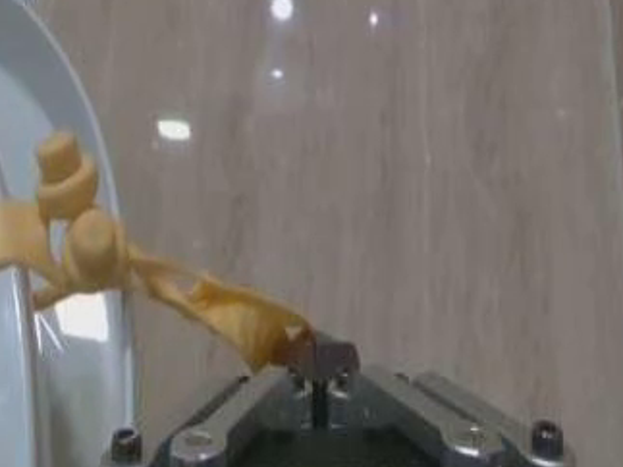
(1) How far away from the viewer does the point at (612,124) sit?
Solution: The depth at the point at (612,124) is 75.7 cm.
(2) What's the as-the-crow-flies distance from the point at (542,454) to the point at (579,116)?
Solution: The distance separating the point at (542,454) and the point at (579,116) is roughly 70.2 cm.
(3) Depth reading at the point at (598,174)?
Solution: The photo places the point at (598,174) at a depth of 74.3 cm.
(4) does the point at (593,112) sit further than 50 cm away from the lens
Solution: yep
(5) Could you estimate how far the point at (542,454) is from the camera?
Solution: The point at (542,454) has a depth from the camera of 12.8 cm.
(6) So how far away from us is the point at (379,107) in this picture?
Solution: Judging by eye, the point at (379,107) is 73.6 cm from the camera.
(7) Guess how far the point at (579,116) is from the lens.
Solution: The camera is separated from the point at (579,116) by 75.7 cm.
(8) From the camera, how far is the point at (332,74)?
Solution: Measured from the camera, the point at (332,74) is 74.0 cm away.
